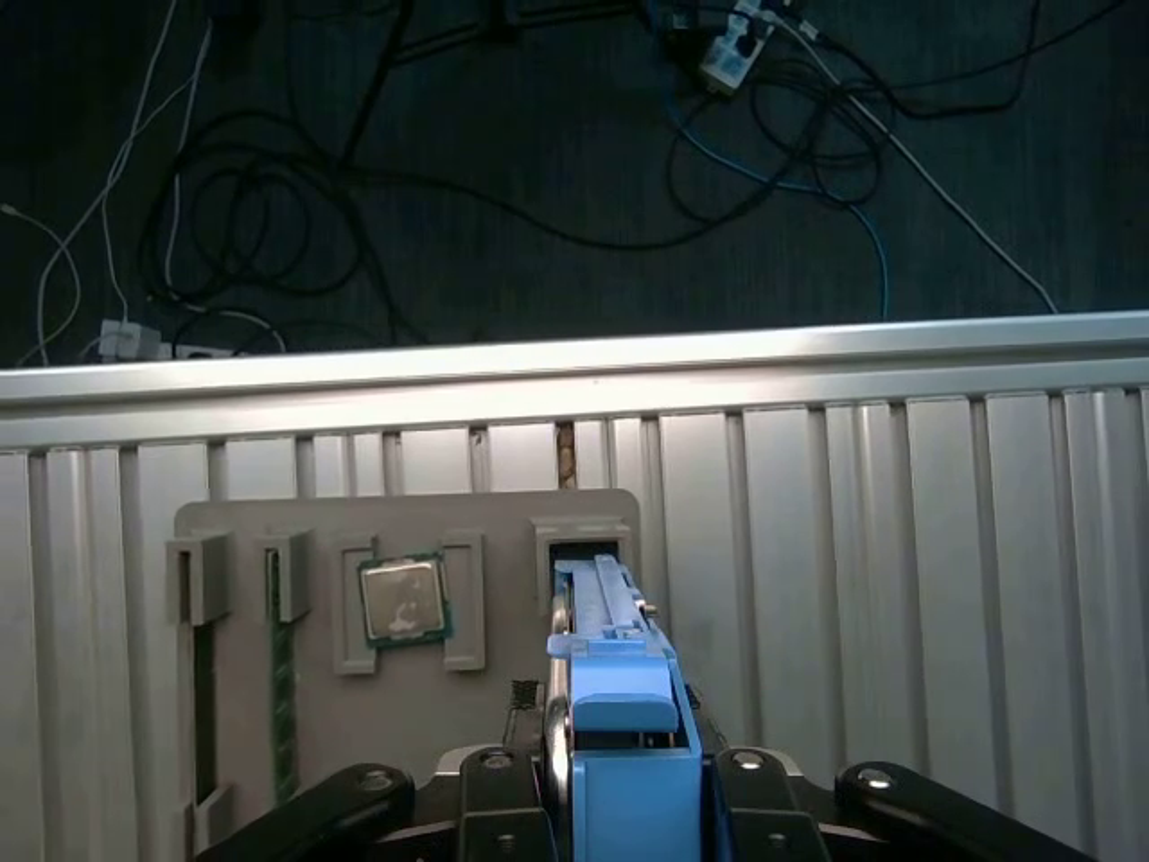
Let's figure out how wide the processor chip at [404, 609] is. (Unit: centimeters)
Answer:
Approximately 3 cm.
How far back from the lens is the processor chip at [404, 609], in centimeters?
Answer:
Maybe 30 cm.
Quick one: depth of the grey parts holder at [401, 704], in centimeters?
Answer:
Somewhere near 31 cm.
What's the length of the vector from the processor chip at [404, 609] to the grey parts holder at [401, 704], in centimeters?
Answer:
About 5 cm, straight-line.
